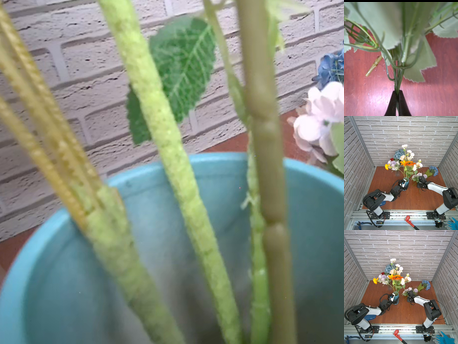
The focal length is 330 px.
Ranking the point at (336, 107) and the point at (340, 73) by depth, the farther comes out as the point at (340, 73).
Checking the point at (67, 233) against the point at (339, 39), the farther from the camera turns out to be the point at (339, 39).
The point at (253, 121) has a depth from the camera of 4.9 centimetres.
